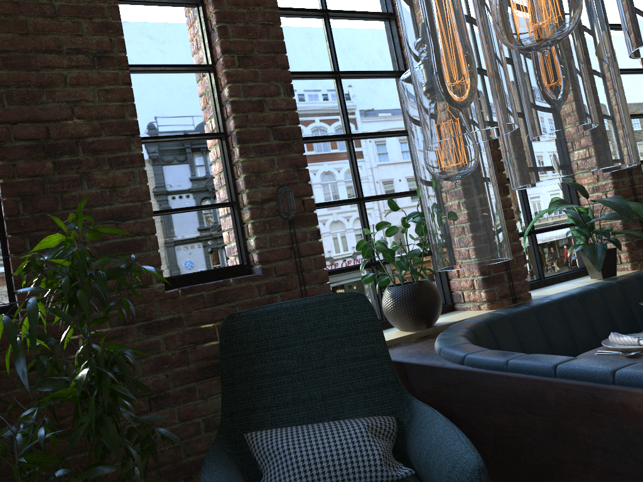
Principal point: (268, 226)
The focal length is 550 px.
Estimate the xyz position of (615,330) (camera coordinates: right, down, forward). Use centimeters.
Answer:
(178, 53, 285)

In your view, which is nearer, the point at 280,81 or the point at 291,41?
the point at 280,81

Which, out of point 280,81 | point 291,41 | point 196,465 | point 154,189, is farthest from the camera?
point 291,41

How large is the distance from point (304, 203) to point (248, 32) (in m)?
0.79

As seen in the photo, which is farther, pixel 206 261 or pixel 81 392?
pixel 206 261

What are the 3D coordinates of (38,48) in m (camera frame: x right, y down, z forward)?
(-0.85, -0.66, 2.04)

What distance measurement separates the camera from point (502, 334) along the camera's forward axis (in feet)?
8.37

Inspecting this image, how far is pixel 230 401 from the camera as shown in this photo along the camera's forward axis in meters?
2.01

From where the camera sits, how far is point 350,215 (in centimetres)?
287

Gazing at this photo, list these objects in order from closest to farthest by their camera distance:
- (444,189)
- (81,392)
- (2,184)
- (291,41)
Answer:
(444,189) < (81,392) < (2,184) < (291,41)

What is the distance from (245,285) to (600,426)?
4.25 feet

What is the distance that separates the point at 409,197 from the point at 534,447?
164cm

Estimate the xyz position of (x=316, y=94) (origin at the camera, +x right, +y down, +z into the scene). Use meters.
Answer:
(0.25, -0.69, 2.89)

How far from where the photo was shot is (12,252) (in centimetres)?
191

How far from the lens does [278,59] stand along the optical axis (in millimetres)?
2474

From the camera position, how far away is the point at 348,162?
2912mm

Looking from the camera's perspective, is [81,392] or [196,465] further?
[196,465]

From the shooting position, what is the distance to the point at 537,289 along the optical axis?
3.31 metres

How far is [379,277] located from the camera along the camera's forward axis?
9.50 feet

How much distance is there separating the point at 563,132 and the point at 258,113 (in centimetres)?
210

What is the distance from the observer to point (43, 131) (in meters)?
2.00

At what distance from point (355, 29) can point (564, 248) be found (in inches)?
76.2

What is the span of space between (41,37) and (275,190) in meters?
1.08
